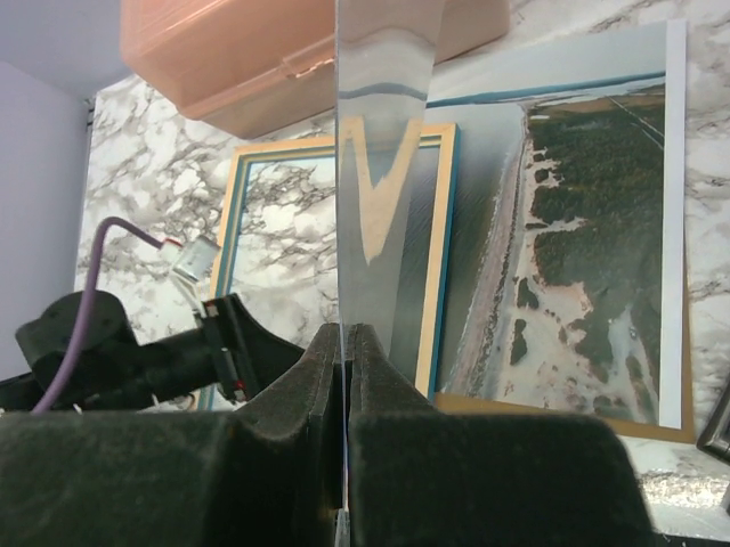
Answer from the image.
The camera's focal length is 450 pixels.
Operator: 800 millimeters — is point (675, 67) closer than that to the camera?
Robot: Yep
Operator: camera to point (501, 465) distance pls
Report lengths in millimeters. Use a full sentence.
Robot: Point (501, 465) sits 31 millimeters from the camera.
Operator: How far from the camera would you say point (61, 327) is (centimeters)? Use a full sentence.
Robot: The camera is separated from point (61, 327) by 31.8 centimeters.
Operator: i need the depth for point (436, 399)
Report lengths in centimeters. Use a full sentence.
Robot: From the viewpoint of this photo, point (436, 399) is 47.9 centimeters away.
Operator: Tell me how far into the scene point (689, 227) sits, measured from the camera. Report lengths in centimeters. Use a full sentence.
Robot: The camera sees point (689, 227) at a depth of 41.1 centimeters.
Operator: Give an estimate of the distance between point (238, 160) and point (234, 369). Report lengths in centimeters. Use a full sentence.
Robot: In the real scene, point (238, 160) and point (234, 369) are separated by 37.9 centimeters, point to point.
